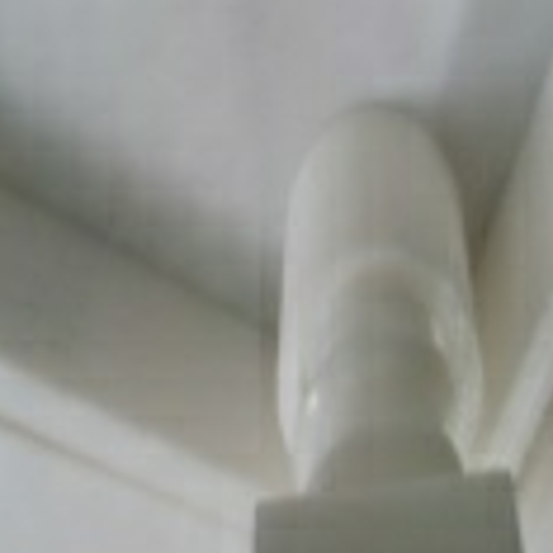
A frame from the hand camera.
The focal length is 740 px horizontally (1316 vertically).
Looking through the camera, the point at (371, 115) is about 12 centimetres away.
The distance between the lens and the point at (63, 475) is 13 centimetres.
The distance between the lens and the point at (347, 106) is 12 centimetres.
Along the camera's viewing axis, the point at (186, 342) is 13 centimetres out.
